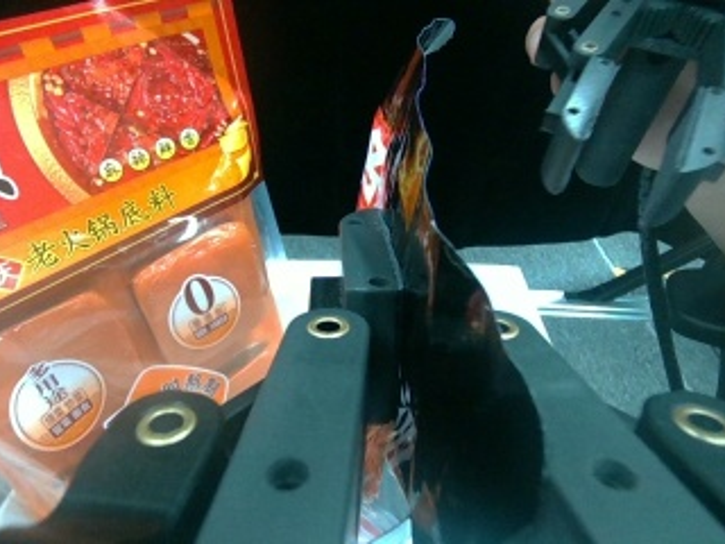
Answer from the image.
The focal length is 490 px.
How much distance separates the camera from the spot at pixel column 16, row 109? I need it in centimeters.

16.4

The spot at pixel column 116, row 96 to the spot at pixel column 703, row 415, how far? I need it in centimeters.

20.1

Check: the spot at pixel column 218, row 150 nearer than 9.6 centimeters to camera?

No

